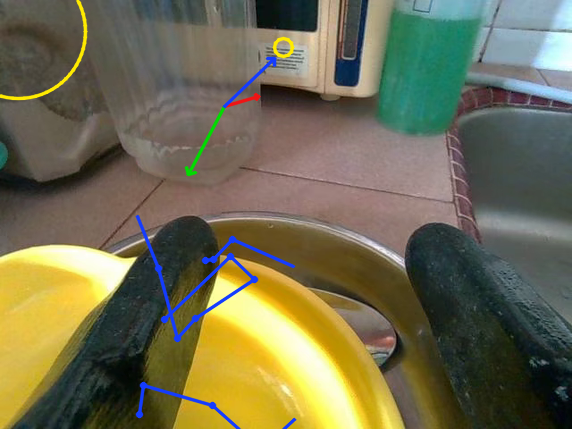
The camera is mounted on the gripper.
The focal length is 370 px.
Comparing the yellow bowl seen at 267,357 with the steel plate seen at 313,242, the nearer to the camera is the yellow bowl.
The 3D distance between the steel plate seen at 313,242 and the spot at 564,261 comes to 14 inches.
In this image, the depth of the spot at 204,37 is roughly 7 inches.
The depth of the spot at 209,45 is 7 inches.
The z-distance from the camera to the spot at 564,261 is 15 inches.
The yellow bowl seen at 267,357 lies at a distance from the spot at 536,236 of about 16 inches.
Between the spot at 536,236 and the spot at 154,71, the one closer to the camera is the spot at 154,71.
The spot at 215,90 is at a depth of 8 inches.
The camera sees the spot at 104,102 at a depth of 8 inches.
